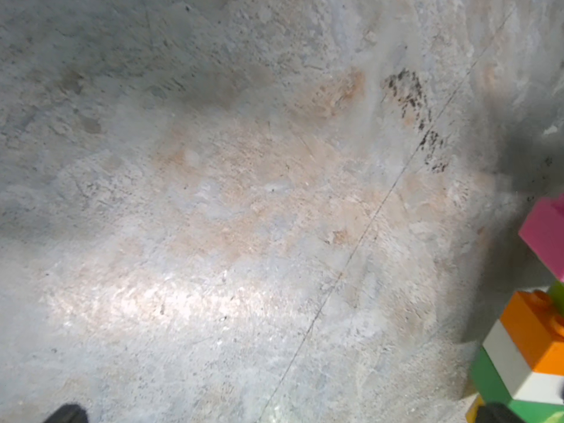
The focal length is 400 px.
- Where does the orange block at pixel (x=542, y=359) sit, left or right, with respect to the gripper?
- right
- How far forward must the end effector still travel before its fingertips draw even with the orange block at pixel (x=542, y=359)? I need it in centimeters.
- 7.0cm
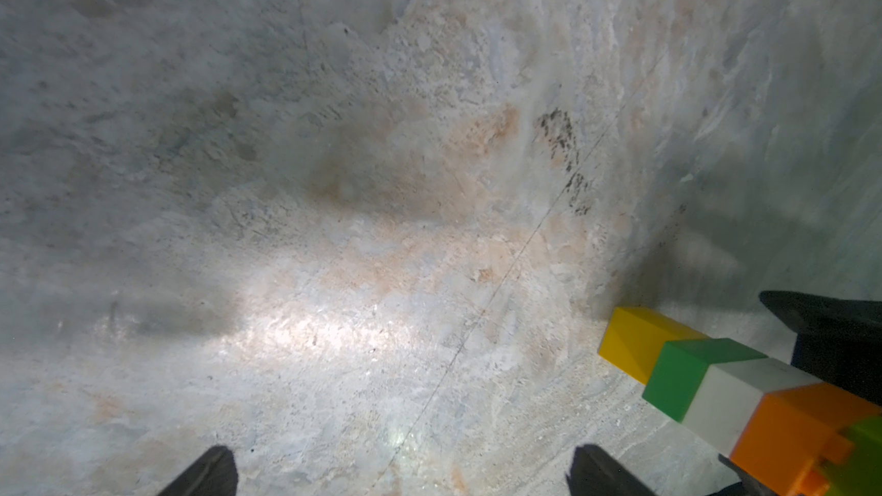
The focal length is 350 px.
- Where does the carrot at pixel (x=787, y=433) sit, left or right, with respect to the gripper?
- right
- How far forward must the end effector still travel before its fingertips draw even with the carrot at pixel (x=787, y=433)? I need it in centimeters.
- 3.0cm
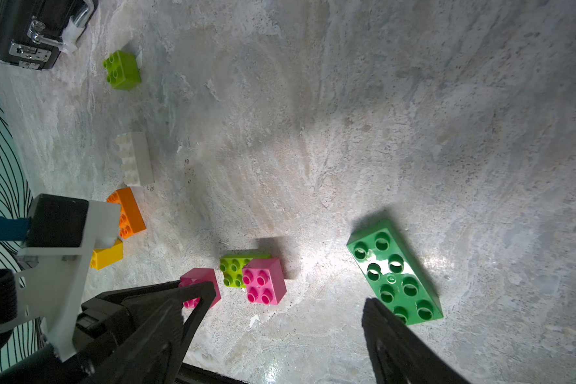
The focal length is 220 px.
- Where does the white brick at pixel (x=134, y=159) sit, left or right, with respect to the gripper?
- left
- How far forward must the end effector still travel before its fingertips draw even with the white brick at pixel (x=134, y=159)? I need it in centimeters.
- 19.6cm
